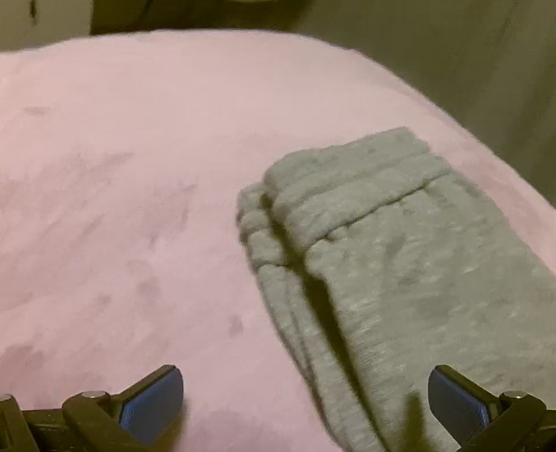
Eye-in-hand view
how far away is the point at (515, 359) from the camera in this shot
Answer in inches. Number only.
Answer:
8.3
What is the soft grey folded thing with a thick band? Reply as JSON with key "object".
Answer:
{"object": "folded grey fabric, possibly a garment"}
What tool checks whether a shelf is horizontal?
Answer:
A spirit level
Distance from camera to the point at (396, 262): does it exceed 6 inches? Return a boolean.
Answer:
True
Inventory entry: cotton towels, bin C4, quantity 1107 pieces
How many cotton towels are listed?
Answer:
The entry lists 1107 pieces.
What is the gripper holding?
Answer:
Nothing; it's open
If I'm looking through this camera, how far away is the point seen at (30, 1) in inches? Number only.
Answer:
34.0
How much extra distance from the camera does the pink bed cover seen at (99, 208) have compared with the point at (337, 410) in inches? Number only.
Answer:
2.2
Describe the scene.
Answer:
A folded grey piece of fabric with thick ribbed edges lies on a soft, fuzzy pink surface. Two gripper fingers show at the bottom of the view, and the area behind the pink surface is dark.
